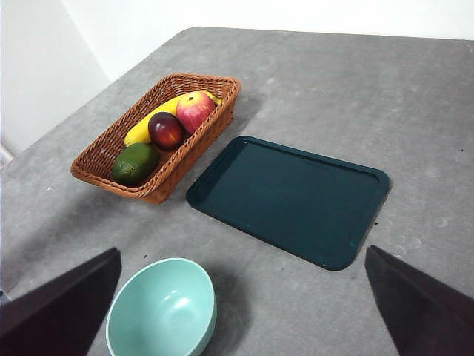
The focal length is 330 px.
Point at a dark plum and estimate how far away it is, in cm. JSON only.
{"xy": [166, 130], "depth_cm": 57.1}
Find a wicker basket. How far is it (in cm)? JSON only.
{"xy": [96, 152], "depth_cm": 59.2}
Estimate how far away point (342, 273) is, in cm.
38.7
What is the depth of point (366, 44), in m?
0.707
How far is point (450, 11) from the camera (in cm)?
61.5
